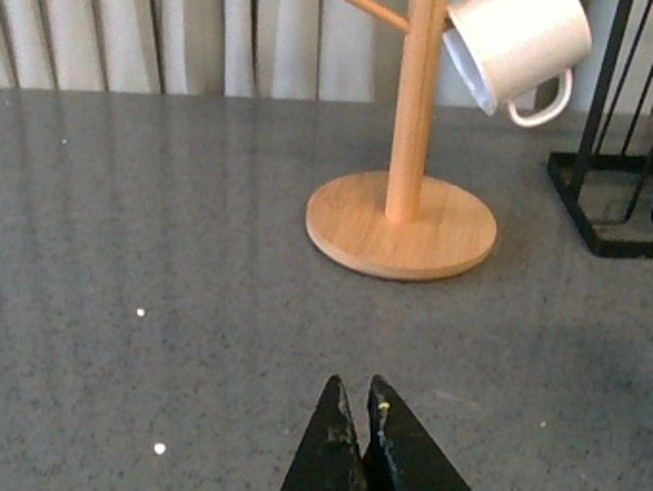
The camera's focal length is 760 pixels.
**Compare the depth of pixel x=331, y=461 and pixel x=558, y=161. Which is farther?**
Pixel x=558, y=161

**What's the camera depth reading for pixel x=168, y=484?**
About 331 mm

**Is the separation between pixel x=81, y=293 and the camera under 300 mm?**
No

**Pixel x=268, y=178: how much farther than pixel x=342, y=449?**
About 503 mm

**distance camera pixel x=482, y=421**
About 378 mm

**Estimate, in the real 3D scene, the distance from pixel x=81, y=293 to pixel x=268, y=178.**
About 191 mm

